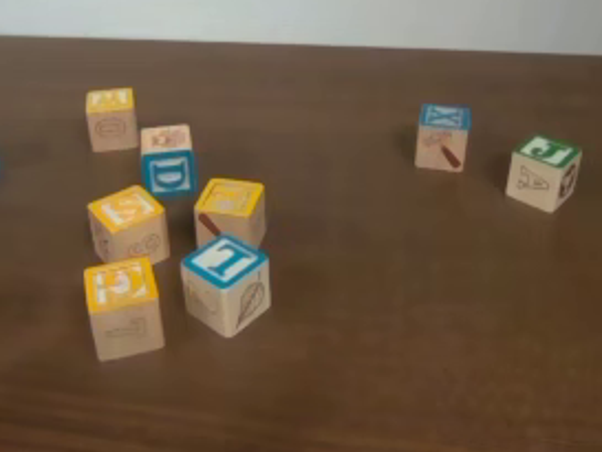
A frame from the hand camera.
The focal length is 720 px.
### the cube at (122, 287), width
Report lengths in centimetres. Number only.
2.9

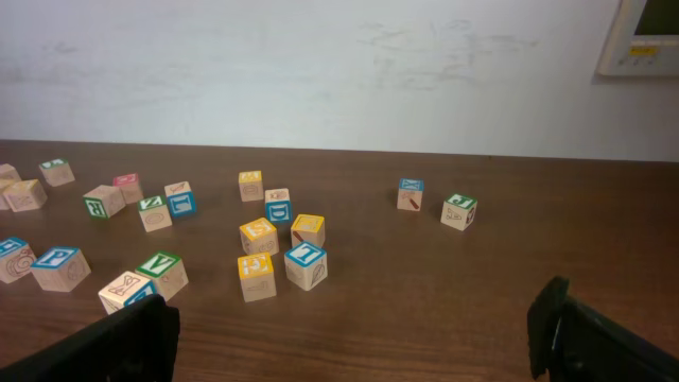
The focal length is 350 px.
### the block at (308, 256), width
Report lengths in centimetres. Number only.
4.0

